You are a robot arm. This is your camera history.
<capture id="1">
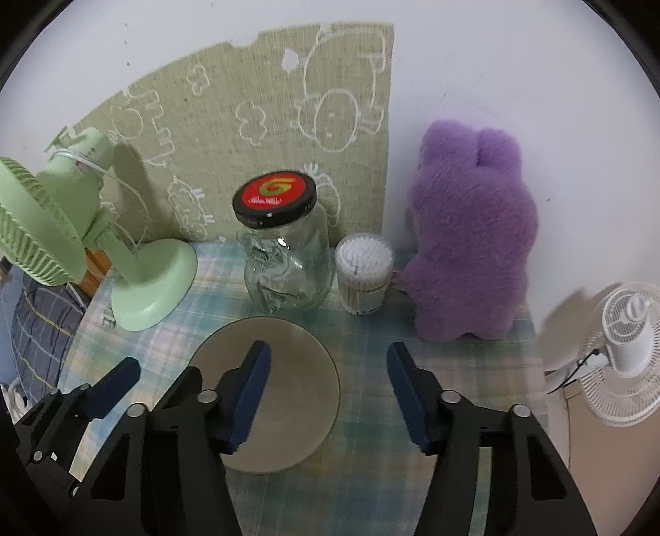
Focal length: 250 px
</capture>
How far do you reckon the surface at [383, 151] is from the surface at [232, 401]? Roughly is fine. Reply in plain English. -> The distance is about 10 in.
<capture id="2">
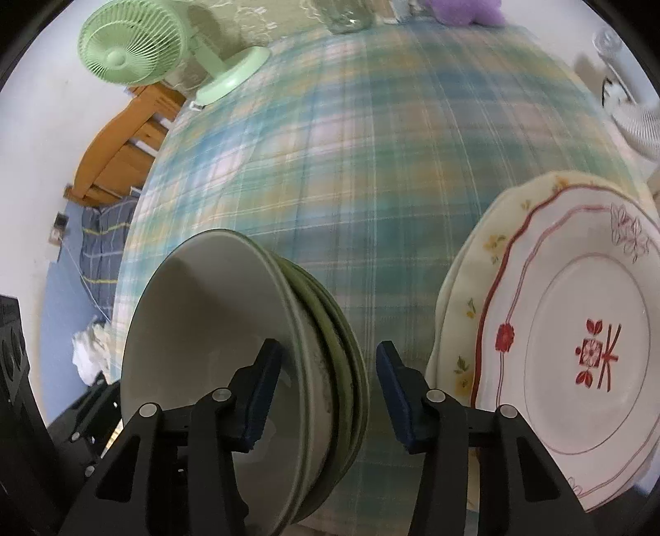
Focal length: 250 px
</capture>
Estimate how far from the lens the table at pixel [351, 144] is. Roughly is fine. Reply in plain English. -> Estimated at 8 in.
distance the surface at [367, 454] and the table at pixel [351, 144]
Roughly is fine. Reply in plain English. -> Roughly 9 in.
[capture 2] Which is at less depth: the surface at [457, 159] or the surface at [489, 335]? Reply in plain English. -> The surface at [489, 335] is closer.
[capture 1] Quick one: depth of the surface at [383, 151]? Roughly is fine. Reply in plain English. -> About 9 in.
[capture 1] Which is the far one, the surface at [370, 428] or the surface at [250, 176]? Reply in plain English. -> The surface at [250, 176] is further.
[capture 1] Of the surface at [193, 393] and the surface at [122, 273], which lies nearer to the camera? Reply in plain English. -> The surface at [193, 393] is in front.
